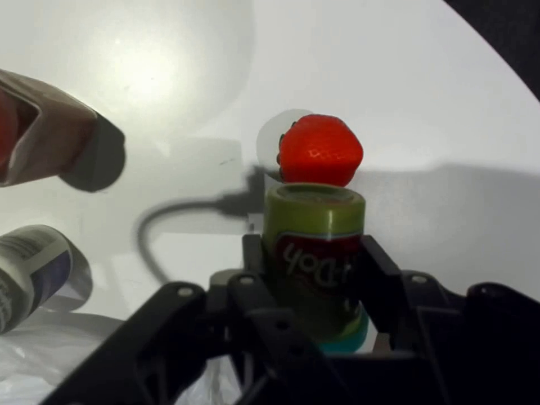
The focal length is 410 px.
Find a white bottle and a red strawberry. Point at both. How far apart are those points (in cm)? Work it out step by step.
White bottle: at (8, 281), depth: about 19.9 cm
Red strawberry: at (321, 149), depth: about 21.2 cm
Offset in the image plane: about 16.7 cm
Depth offset = 21.2 - 19.9 = 1.3 cm
Total distance = sqrt(offset in the image plane^2 + depth offset^2) = sqrt(16.7^2 + 1.3^2) = 16.8 cm
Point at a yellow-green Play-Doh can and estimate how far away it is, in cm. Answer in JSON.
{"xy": [314, 216], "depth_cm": 14.2}
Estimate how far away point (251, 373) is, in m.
0.103
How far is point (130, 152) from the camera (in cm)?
25.9
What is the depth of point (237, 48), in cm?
24.8
